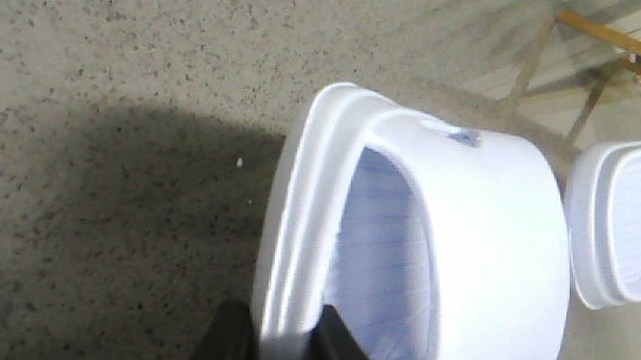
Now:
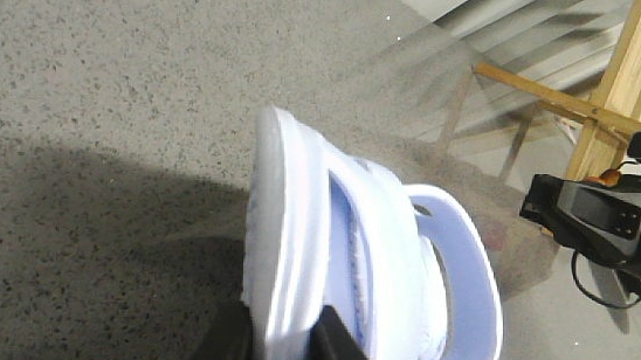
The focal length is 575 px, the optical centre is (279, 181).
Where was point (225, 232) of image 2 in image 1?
hidden
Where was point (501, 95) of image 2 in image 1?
[583, 48]
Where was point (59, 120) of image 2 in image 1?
[168, 19]
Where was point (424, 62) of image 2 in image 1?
[507, 5]
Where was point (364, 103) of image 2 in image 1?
[448, 40]
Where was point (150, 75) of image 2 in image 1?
out of view
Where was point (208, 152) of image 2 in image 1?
[302, 69]
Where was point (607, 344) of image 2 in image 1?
out of view
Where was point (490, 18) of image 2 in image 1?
out of view
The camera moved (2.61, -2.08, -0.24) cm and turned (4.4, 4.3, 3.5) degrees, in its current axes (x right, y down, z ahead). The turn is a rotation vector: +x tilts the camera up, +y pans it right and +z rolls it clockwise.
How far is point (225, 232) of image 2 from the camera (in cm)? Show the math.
Same point in image 1: hidden, so can't triangulate
Estimated depth ≈ 31.6 cm
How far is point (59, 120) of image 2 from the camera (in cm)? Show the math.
Same point in image 1: (168, 19)
Lens distortion: small
With the camera's turn undone = (168, 19) rotated by (-4.4, -4.3, -3.5) degrees = (117, 72)
Disparity in x = 117 - 59 = 58 px
Pixels from centre = 117 - 279 = -162 px
Depth = (focal length × move right - pixels from centre × move ahead) / disparity = (575 × 2.61 - (-162) × (-0.24)) / 58 = (1500.75 - 38.88) / 58 = 1461.87 / 58 = 25.2 cm
